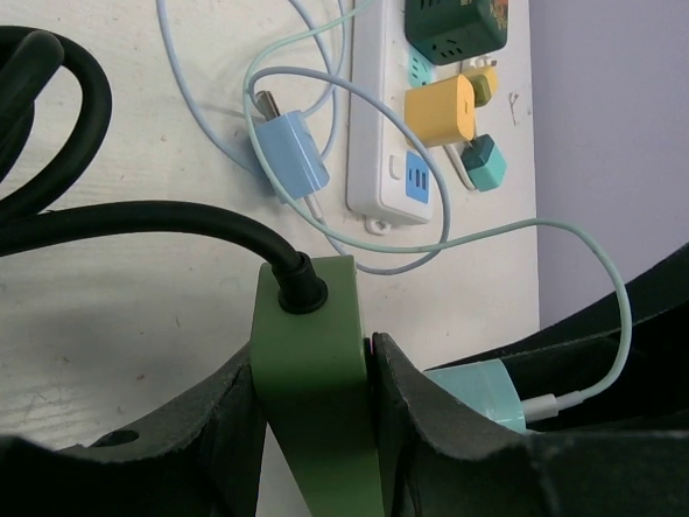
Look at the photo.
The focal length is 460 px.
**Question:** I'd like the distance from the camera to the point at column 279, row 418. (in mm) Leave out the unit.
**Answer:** 118

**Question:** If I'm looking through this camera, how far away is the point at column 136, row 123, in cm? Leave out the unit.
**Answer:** 20.2

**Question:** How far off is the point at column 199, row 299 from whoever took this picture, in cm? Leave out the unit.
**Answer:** 22.5

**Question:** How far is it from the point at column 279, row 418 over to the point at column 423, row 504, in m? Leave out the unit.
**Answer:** 0.062

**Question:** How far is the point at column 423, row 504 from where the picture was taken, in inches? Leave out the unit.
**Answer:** 2.5

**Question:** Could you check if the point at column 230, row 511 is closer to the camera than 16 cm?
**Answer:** yes

